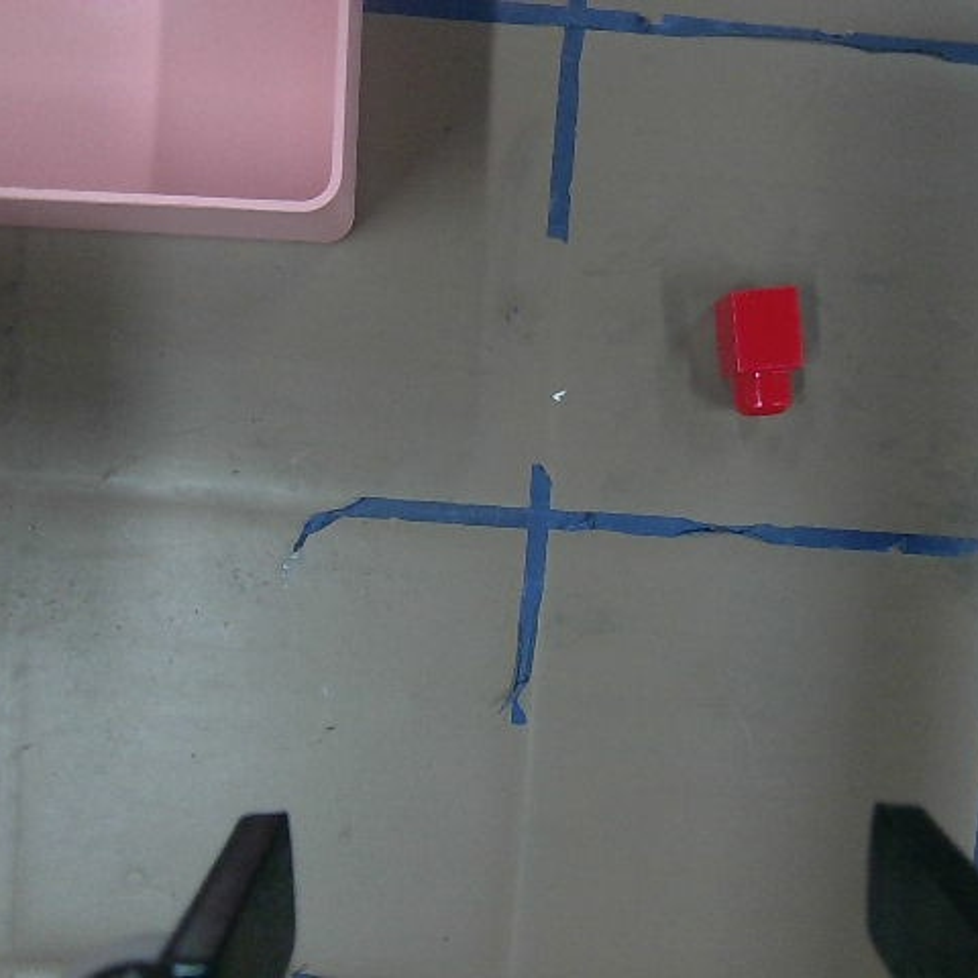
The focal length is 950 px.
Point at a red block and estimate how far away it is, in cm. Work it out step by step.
Location: (761, 341)
Edges: (756, 291), (765, 415)
Size in the image = sqrt((765 - 756)^2 + (415 - 291)^2) = 124 px
Physical size: about 5.7 cm
Depth = focal length * physical size / size in the image = 950 * 5.7 / 124 = 43.7 cm
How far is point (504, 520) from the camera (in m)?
0.461
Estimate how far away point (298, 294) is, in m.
0.451
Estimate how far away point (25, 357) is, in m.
0.449
